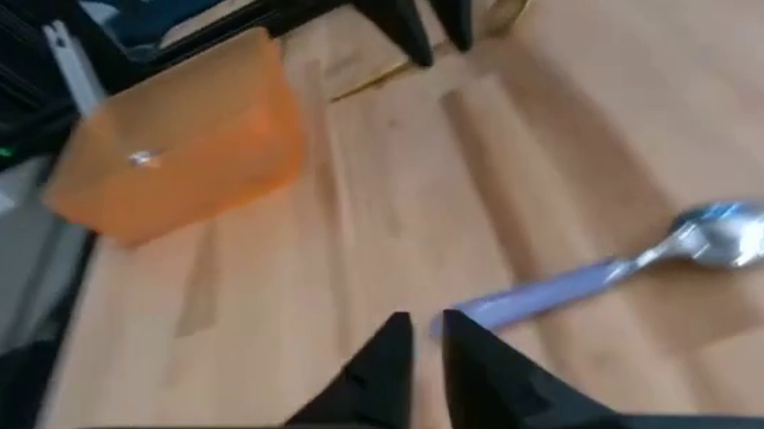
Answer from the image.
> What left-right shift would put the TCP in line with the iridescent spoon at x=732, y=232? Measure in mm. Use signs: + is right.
146
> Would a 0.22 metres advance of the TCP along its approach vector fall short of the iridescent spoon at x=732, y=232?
Nope.
